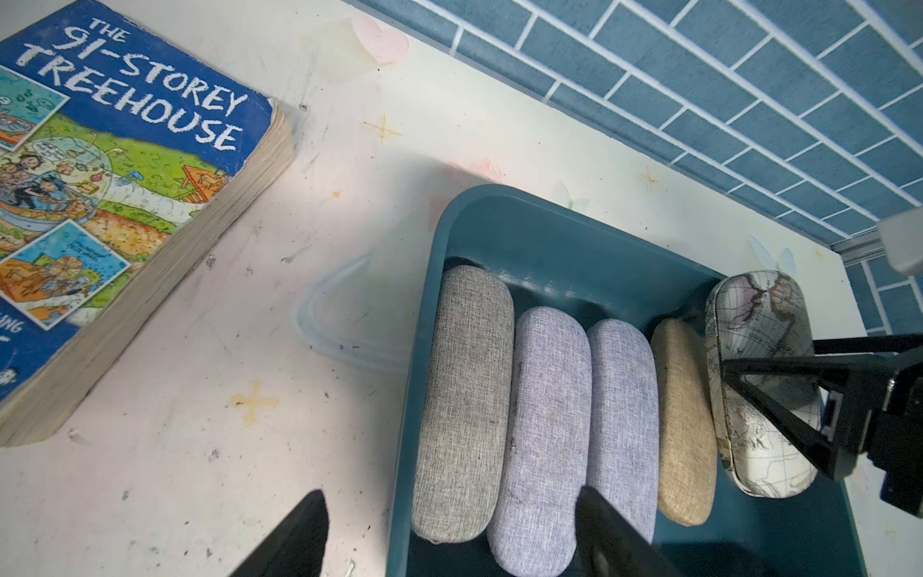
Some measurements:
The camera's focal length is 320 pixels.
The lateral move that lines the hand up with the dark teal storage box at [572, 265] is 97 mm right.
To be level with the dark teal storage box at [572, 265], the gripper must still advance 183 mm.
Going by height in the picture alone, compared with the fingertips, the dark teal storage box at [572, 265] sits higher.
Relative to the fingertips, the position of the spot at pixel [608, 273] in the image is higher.
